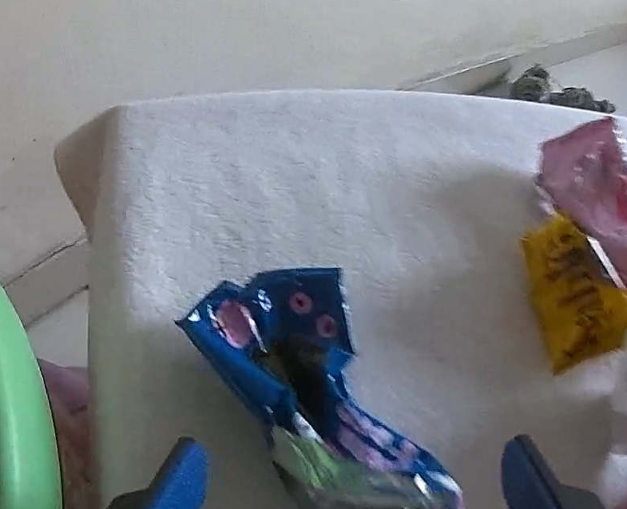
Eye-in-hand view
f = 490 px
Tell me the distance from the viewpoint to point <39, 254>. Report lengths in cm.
Roughly 55.5cm
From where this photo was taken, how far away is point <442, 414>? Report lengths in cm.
Roughly 17.2cm
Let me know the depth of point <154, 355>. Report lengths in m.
Roughly 0.170m
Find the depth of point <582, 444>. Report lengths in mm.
Roughly 172mm
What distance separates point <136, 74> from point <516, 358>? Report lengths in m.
Roughly 0.458m
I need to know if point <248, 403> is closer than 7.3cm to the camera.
Nope
